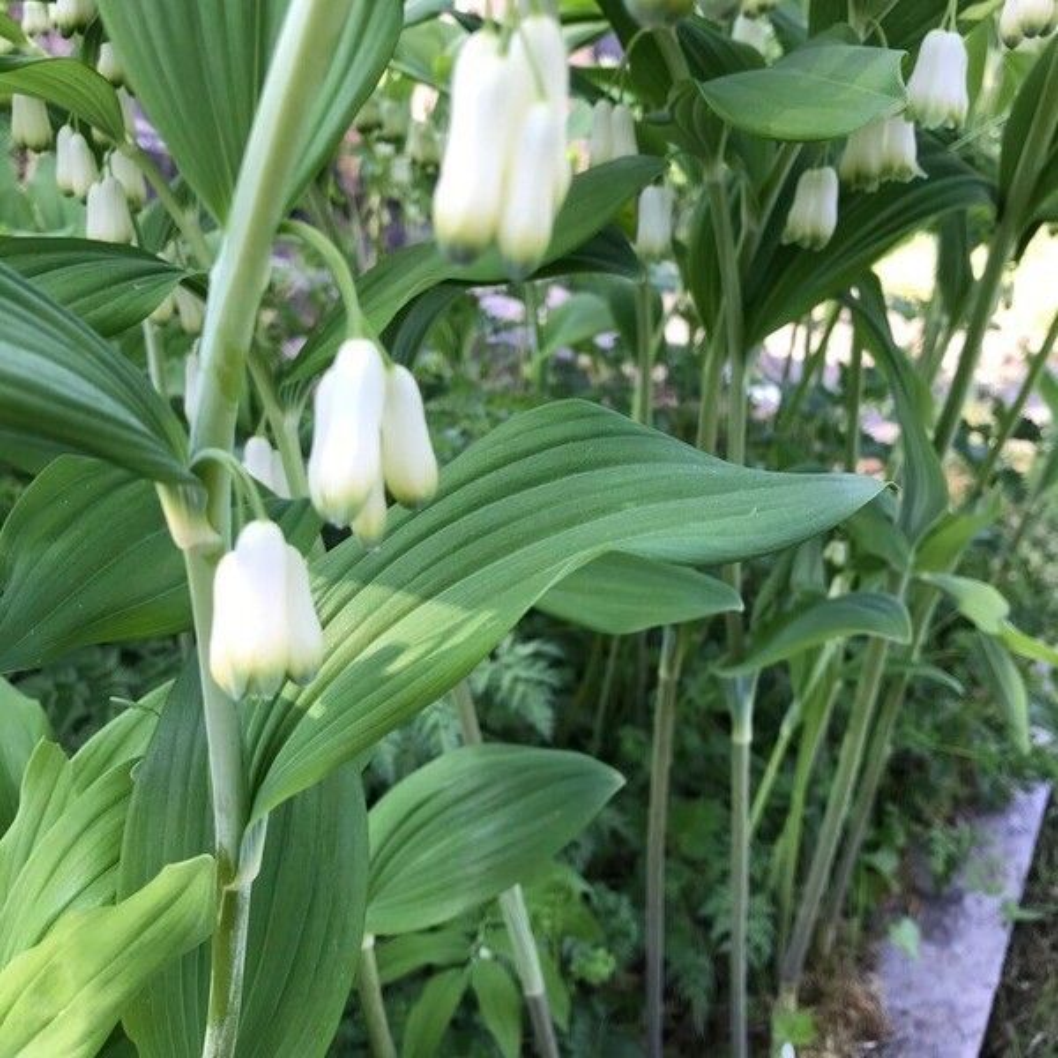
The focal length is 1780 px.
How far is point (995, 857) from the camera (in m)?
0.50
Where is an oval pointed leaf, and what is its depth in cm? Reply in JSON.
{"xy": [475, 829], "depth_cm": 34.3}
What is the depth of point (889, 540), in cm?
35.6
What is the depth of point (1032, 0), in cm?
27.6
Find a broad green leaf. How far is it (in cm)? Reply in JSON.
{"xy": [510, 565], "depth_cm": 24.9}
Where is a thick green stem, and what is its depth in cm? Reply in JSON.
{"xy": [660, 829], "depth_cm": 40.4}
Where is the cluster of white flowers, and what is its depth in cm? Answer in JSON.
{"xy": [506, 145], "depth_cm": 20.0}
